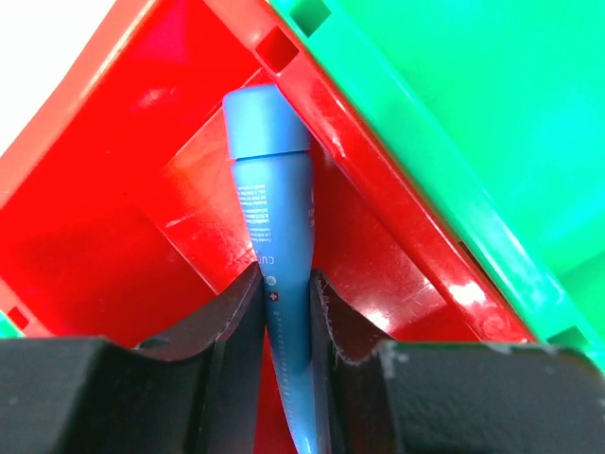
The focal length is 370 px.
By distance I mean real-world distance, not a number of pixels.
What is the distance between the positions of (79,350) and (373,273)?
14.2 centimetres

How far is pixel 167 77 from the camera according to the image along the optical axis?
109 mm

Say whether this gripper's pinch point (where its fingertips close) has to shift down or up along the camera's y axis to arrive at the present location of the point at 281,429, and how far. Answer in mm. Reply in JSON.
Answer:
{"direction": "down", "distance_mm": 72}

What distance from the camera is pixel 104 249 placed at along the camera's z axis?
0.148 meters

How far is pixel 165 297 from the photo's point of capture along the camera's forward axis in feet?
0.524

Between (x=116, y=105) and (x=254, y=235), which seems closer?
(x=116, y=105)

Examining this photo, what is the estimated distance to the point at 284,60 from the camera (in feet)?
0.260

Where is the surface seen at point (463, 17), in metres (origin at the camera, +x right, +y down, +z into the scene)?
(0.058, -0.076, 0.131)

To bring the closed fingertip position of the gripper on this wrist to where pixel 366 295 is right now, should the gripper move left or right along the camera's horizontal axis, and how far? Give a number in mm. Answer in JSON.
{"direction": "right", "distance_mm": 35}

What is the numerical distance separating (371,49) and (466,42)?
8.1 centimetres

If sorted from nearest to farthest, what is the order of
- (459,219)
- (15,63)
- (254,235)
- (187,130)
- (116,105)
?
(459,219) → (116,105) → (254,235) → (187,130) → (15,63)

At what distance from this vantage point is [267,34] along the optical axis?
0.078 m

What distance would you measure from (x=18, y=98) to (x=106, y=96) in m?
0.127

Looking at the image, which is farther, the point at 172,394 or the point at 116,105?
the point at 116,105

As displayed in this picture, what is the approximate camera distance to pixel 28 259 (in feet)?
0.399

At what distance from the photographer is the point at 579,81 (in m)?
0.130

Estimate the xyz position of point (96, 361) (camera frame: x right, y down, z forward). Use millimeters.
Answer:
(-18, 12, 33)

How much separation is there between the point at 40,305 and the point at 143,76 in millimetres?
79

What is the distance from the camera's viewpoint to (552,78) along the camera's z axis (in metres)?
0.131

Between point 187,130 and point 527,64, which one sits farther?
point 187,130

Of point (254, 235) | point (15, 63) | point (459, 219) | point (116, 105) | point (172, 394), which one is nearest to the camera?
point (172, 394)

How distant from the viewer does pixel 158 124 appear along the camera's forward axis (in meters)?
0.132

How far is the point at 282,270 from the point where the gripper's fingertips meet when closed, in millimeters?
27

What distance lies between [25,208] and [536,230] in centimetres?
18.2

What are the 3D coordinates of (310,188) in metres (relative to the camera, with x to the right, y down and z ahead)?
(0.003, -0.014, 0.124)

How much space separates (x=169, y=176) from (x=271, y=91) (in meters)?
0.082

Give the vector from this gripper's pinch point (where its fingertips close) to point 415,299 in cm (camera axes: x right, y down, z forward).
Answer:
(5.6, 1.3, 1.5)
